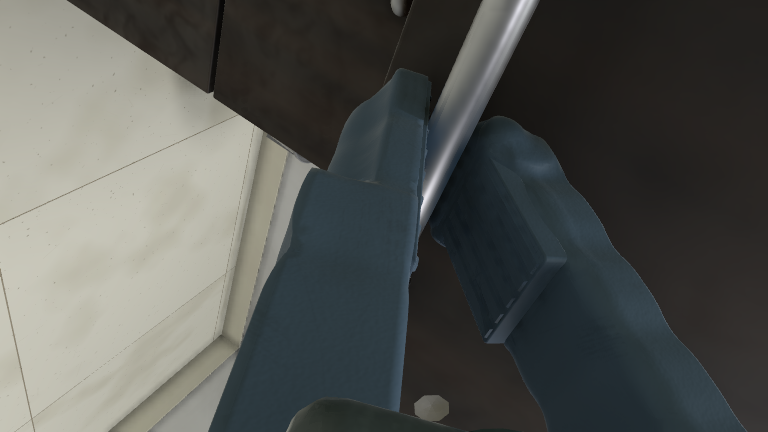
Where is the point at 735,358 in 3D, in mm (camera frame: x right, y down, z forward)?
(92, 37, 144)

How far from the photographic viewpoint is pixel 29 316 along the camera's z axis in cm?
100.6

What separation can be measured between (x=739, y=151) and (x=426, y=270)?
9.5cm

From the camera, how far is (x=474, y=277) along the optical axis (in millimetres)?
124

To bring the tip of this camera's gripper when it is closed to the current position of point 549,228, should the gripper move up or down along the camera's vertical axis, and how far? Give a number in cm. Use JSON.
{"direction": "down", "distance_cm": 2.5}

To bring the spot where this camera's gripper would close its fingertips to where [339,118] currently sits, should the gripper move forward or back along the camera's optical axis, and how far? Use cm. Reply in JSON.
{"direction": "forward", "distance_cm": 27.3}

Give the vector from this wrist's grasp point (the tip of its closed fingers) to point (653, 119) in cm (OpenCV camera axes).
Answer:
(5.4, 0.1, -2.2)

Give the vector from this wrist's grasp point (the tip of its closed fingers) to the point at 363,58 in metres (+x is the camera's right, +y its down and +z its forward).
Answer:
(-0.023, -0.088, 0.238)

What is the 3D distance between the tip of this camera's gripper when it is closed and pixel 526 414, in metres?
0.110

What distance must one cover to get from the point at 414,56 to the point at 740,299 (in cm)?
10.3

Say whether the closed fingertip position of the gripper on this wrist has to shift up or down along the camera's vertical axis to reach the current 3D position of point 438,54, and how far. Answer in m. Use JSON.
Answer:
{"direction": "up", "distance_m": 0.020}

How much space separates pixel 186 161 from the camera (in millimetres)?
1150

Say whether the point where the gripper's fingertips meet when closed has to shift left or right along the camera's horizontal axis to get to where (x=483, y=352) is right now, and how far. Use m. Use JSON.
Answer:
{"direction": "right", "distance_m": 0.026}

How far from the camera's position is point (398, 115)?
119 millimetres

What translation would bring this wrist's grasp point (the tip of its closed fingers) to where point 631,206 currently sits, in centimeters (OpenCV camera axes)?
(5.4, 2.1, -1.0)

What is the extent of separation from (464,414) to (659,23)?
15.0cm

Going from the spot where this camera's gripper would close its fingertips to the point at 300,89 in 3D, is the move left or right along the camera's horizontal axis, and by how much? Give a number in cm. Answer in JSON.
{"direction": "left", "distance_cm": 7.3}

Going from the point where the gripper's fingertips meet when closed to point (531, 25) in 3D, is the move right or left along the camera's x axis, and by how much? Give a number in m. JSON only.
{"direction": "right", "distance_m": 0.027}

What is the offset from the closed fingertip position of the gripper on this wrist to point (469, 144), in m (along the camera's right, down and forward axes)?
(0.012, 0.006, -0.021)

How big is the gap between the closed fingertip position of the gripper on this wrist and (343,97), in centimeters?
27.3
